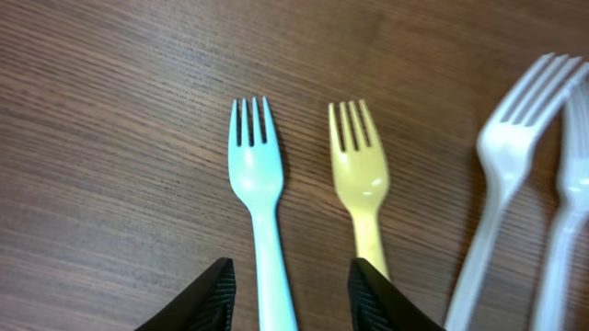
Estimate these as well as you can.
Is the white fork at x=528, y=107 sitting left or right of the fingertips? right
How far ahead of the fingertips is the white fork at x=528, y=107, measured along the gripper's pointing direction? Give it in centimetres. 7.2
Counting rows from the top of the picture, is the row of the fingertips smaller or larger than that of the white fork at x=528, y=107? larger
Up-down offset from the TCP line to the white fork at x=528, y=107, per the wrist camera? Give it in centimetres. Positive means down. -3.5
